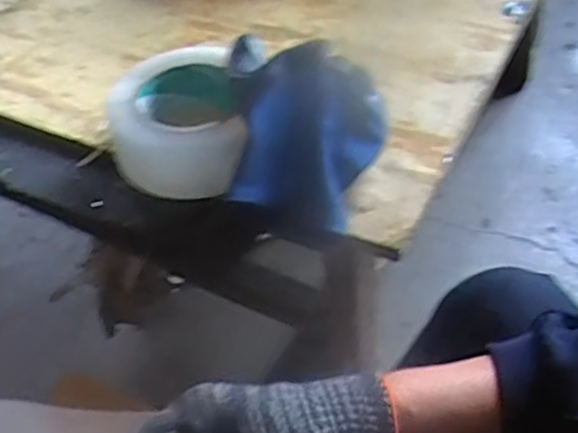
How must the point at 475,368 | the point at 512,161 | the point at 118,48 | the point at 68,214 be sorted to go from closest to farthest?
the point at 475,368 < the point at 68,214 < the point at 118,48 < the point at 512,161

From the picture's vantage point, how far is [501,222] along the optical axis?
1.123 metres

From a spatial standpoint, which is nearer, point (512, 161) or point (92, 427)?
point (92, 427)

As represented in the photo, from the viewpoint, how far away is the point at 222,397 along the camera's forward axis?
1.136ft

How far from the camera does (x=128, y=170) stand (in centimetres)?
50.2

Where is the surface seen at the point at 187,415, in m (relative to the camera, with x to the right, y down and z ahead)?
(-0.050, 0.097, 0.339)

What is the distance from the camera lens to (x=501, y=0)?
676 mm

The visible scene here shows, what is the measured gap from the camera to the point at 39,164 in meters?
0.538

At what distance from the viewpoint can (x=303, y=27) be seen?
654mm

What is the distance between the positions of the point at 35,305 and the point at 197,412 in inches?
29.20

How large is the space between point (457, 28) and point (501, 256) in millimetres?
542

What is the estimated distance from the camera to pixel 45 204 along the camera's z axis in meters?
0.519

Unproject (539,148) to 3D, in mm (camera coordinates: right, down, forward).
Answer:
(438, -119, 1245)

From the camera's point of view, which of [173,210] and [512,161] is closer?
[173,210]

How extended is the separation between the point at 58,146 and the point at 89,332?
20.06 inches

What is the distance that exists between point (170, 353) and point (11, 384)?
0.231 metres

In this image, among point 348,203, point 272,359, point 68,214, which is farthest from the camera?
point 272,359

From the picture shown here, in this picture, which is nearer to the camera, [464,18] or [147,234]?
[147,234]

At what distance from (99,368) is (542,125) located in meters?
0.880

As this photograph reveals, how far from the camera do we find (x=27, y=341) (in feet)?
3.266

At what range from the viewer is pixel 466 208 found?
1131 mm

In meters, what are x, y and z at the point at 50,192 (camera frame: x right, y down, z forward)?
(-0.179, -0.018, 0.517)

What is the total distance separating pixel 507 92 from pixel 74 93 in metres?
1.072
